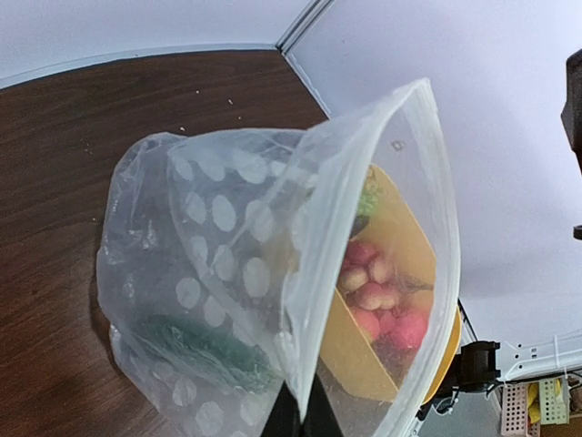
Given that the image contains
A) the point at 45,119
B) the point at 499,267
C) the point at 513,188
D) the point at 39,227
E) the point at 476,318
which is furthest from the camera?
the point at 476,318

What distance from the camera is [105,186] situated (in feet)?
1.004

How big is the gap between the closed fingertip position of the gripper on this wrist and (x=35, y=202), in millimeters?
338

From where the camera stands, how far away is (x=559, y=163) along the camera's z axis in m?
0.405

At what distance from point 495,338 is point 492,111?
0.523 metres

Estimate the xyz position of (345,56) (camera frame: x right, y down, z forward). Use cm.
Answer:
(10.1, -37.0, 58.9)

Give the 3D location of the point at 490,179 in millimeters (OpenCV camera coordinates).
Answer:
(370, -93, 506)

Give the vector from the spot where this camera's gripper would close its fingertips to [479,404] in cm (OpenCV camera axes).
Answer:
(44.6, 38.3, 48.5)

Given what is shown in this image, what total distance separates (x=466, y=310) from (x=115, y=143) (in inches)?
30.34

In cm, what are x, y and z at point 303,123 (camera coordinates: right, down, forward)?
(0.9, -19.8, 55.9)

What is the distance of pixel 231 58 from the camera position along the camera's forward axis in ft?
1.689

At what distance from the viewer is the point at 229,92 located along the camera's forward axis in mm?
479

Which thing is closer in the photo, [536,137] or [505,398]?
[536,137]

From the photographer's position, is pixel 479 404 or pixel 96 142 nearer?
pixel 96 142

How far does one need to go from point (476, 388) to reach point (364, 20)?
0.726 metres

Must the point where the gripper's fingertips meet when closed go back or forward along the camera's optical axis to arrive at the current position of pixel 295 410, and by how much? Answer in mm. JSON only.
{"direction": "back", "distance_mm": 24}

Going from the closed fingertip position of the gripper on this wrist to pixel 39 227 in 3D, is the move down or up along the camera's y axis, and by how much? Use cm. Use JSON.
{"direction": "up", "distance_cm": 5.4}

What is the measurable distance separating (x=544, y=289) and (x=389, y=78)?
556mm

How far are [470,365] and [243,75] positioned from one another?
2.140 feet

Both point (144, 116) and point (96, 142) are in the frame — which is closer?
point (96, 142)

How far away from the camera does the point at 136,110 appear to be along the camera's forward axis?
1.190 feet

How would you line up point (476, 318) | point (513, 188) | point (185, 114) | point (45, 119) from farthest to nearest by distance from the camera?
point (476, 318) > point (513, 188) > point (185, 114) > point (45, 119)

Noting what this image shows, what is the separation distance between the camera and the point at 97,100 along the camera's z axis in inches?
13.00

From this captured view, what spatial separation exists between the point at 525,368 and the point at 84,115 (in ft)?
2.388

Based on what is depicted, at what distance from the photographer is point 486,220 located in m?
0.539

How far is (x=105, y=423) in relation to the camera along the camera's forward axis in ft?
0.709

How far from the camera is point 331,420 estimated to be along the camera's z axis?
0.064 m
